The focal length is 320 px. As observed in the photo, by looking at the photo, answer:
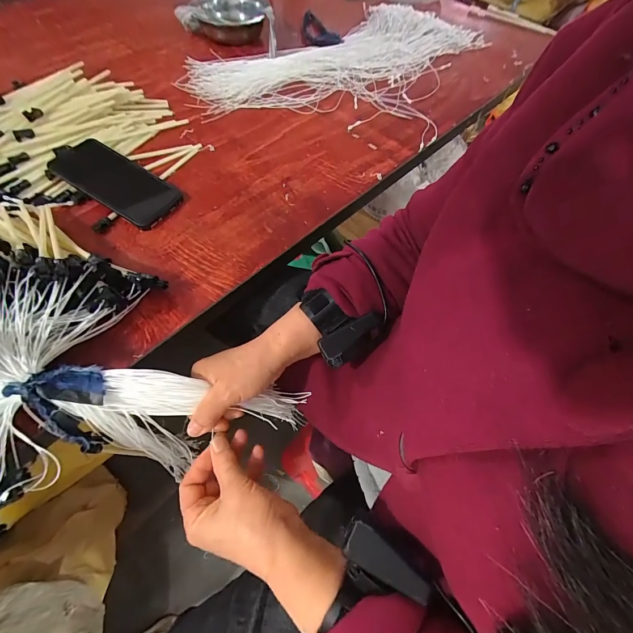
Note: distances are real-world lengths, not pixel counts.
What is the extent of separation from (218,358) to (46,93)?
1.828ft

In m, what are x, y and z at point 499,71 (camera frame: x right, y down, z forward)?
(0.388, -0.519, 0.671)

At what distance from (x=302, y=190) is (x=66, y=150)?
1.068 feet

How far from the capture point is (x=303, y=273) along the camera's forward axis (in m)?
0.452

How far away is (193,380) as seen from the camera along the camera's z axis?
0.314 meters

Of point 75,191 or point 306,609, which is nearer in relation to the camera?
point 306,609

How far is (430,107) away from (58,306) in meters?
0.655

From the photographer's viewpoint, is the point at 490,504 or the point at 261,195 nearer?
the point at 490,504

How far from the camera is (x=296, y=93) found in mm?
574

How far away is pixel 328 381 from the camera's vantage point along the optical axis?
0.369 m

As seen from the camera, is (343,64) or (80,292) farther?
(343,64)

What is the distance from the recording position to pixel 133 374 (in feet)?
0.967

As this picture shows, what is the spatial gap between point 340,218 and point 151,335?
28.1cm

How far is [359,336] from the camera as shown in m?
0.320

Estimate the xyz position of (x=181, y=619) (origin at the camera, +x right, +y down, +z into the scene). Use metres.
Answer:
(-0.258, 0.579, 0.606)

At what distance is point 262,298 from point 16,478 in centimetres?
28.6

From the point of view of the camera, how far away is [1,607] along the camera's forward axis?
47.2cm

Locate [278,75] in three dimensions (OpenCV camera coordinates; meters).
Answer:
(-0.069, -0.437, 0.575)

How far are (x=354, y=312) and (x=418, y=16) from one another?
0.842 meters

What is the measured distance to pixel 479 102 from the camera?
60.4cm

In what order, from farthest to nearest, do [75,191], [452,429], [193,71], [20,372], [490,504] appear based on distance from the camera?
[193,71] > [75,191] > [20,372] > [452,429] > [490,504]

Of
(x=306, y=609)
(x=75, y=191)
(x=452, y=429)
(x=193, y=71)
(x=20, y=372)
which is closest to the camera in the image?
(x=452, y=429)

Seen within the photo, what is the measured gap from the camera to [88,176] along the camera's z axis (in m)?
0.427
